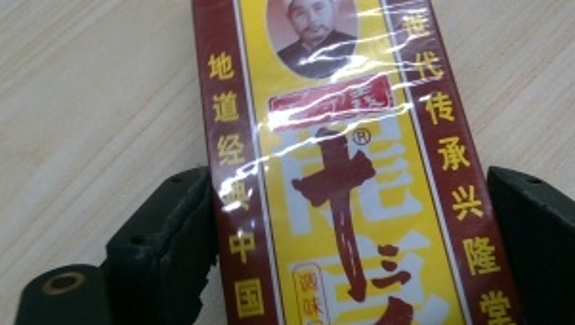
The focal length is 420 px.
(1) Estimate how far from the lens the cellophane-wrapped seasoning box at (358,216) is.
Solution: 3.5 inches
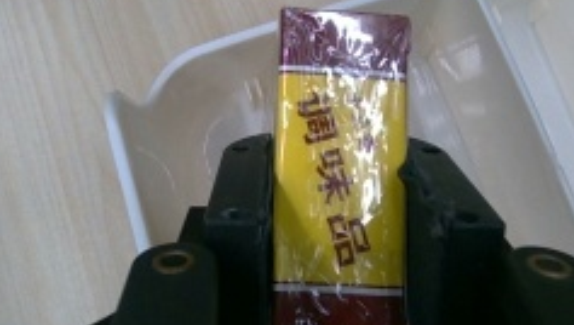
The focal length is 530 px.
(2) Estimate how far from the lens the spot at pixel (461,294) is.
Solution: 2.9 inches
